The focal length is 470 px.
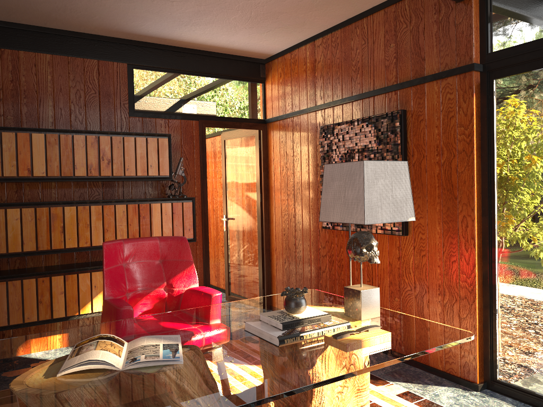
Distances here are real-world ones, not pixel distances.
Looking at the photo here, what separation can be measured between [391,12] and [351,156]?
41.6 inches

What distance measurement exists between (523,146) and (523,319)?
989 mm

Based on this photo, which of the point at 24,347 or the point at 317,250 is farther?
the point at 317,250

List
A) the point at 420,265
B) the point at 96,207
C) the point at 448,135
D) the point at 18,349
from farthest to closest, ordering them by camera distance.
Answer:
the point at 96,207
the point at 420,265
the point at 448,135
the point at 18,349

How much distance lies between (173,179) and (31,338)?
2173mm

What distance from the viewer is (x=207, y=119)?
14.7 ft

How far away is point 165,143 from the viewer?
3926mm

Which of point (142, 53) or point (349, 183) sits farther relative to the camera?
point (142, 53)

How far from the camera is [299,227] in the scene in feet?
14.4

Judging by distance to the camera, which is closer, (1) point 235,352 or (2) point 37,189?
(1) point 235,352

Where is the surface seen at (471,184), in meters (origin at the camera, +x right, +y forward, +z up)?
(1.21, 2.85, 0.12)

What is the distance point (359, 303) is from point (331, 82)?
2.29 meters

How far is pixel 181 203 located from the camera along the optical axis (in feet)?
13.1

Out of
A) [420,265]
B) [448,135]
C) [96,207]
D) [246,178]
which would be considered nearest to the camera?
[448,135]

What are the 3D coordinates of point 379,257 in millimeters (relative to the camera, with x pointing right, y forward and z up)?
(812, 3520, -407)

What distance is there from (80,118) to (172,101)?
833mm

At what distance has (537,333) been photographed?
8.60 feet

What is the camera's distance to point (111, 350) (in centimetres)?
174

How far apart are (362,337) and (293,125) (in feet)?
9.45

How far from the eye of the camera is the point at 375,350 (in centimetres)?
177

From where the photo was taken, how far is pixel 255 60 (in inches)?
186

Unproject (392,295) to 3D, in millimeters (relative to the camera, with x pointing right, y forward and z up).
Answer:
(883, 3425, -670)

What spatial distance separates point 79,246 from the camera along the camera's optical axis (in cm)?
358
